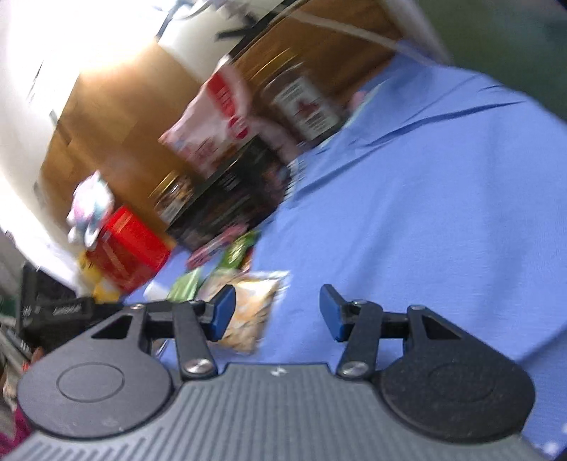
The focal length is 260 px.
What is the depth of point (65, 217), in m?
0.72
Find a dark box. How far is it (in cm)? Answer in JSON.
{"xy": [247, 188], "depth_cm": 33.7}
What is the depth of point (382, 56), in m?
0.40
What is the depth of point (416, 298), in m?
0.13
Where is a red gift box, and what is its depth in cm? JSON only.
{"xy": [128, 251], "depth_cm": 60.8}
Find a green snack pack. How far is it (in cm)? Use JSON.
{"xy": [233, 256], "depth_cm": 32.1}
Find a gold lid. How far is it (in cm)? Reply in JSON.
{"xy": [286, 56], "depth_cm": 35.9}
